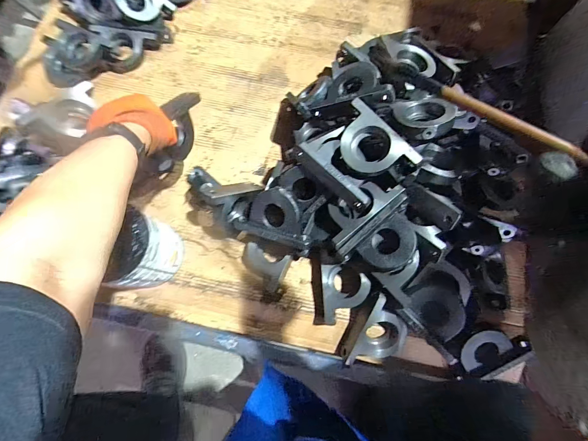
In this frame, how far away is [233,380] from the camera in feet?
2.27

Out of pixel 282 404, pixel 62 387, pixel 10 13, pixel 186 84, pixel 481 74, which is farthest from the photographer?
pixel 10 13

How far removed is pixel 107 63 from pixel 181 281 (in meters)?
0.56

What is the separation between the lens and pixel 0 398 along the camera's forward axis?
13.6cm

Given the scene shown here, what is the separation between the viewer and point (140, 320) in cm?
58.8

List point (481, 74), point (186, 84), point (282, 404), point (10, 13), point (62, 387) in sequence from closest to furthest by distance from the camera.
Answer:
1. point (62, 387)
2. point (282, 404)
3. point (481, 74)
4. point (186, 84)
5. point (10, 13)

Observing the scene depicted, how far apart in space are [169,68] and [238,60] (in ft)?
0.56

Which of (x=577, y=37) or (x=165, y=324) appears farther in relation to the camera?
(x=577, y=37)

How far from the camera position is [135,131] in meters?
0.35

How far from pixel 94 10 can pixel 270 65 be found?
451 millimetres

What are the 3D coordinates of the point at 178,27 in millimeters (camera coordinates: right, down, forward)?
(-296, -495, 774)

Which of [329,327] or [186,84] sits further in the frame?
[186,84]

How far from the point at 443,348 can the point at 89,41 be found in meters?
0.98

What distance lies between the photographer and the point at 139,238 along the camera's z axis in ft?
1.53

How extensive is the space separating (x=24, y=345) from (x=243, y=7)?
0.89 metres

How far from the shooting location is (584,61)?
0.74 meters

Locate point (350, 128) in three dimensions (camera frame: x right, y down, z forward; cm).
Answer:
(9.7, -15.7, 51.9)

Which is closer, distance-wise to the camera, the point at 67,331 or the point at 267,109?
the point at 67,331

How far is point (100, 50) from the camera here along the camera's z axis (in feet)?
2.31

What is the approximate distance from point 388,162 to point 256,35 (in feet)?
1.75

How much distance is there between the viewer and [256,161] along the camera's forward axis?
687mm

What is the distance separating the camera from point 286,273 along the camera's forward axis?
0.61m

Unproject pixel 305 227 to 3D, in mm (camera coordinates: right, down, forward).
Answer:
(21, 13, 590)
